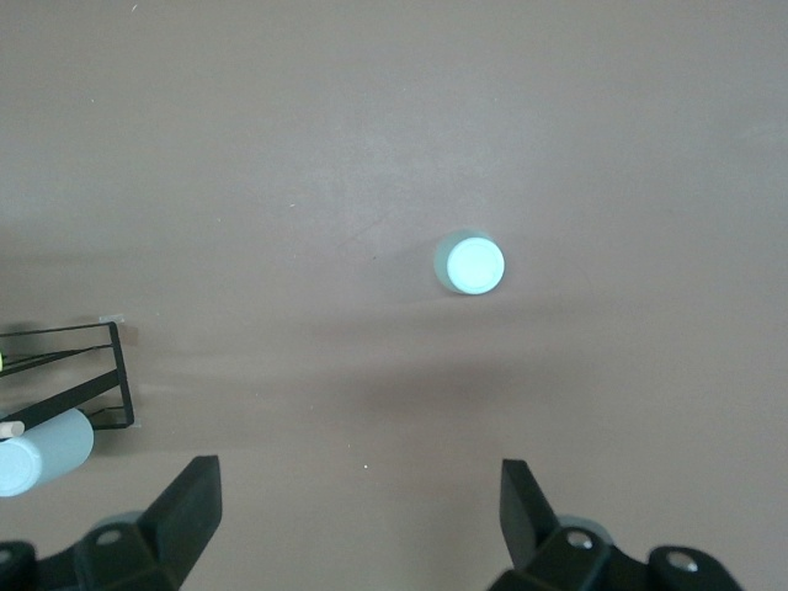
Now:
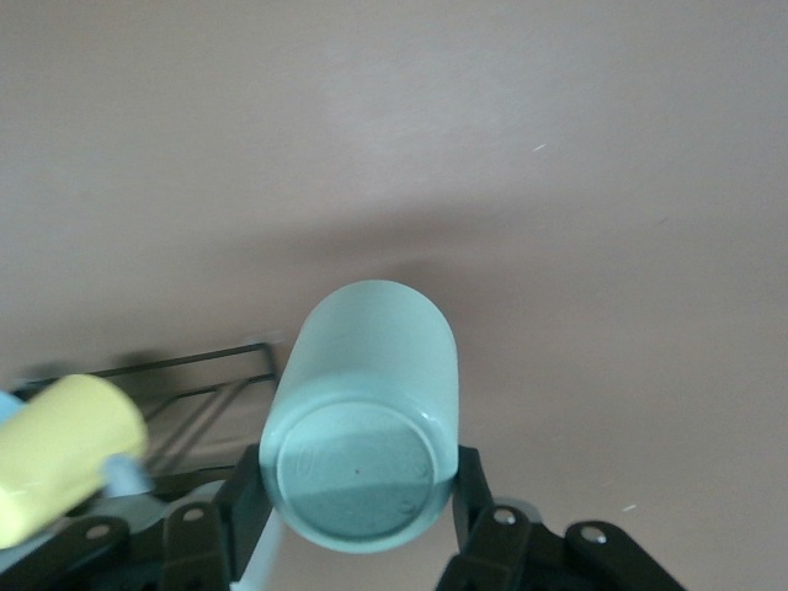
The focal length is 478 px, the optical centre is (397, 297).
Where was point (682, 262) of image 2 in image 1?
[386, 287]
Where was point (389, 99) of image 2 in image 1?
[197, 169]
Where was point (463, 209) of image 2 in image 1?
[242, 242]
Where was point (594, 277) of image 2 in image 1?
[328, 293]
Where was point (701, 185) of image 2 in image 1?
[394, 237]
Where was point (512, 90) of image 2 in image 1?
[273, 170]
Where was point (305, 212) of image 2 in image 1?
[142, 236]
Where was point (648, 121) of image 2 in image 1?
[358, 194]
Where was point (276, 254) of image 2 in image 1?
[121, 262]
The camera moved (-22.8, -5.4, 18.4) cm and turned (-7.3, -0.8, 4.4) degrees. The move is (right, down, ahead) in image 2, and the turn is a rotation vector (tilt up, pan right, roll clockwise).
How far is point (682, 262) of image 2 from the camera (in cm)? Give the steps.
In image 1: (386, 287)
Lens distortion: small
Corrected for the turn = (386, 287) rotated by (7.3, 0.8, -4.4) degrees = (389, 226)
Parallax in x = 389 - 682 = -293 px
Pixels from centre = 389 - 397 = -8 px
Depth = (focal length * move right - pixels from centre * move ahead) / parallax = (478 * (-22.8) - (-8) * 18.4) / (-293) = (-10898.4 - (-147.2)) / (-293) = -10751.2 / (-293) = 36.7 cm
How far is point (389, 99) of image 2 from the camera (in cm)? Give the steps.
In image 1: (197, 169)
Lens distortion: small
Corrected for the turn = (197, 169) rotated by (7.3, 0.8, -4.4) degrees = (185, 119)
Parallax in x = 185 - 389 = -204 px
Pixels from centre = 185 - 397 = -212 px
Depth = (focal length * move right - pixels from centre * move ahead) / parallax = (478 * (-22.8) - (-212) * 18.4) / (-204) = (-10898.4 - (-3900.8)) / (-204) = -6997.6 / (-204) = 34.3 cm
